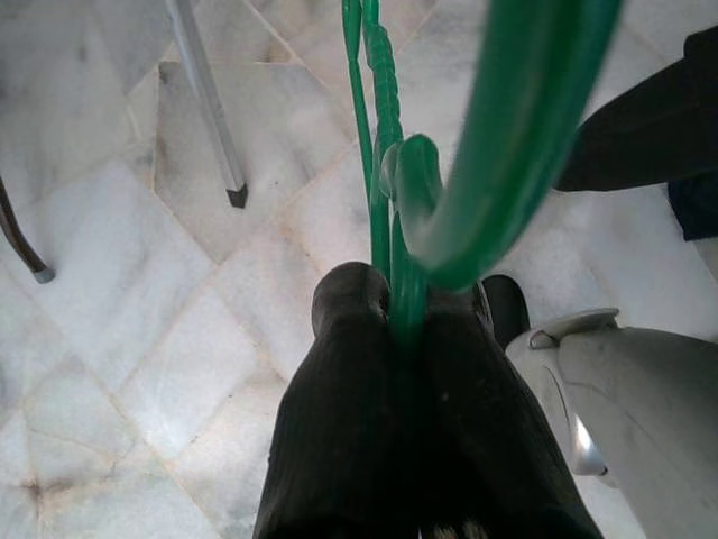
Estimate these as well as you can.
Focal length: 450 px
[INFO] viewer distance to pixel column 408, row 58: 24 inches
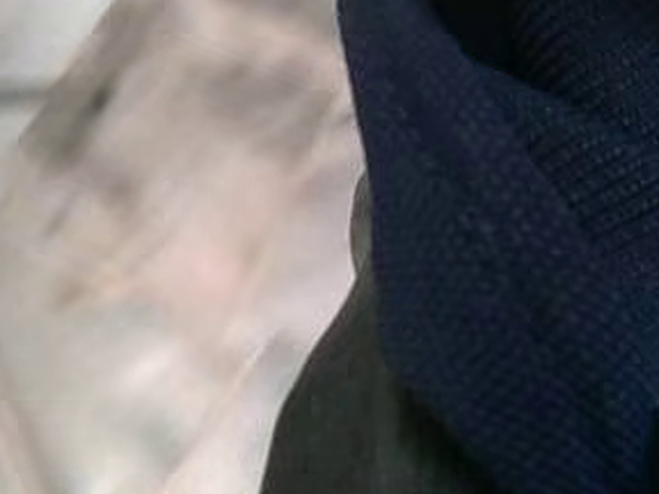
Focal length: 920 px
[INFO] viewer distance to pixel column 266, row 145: 35 inches
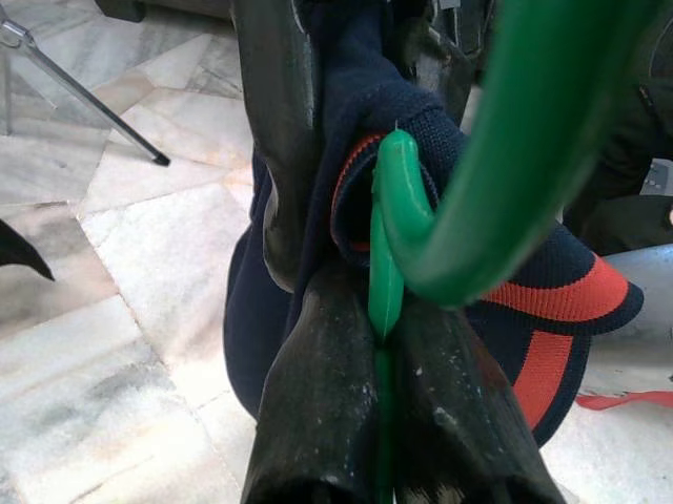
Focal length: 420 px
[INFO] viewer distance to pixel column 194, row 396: 31 inches
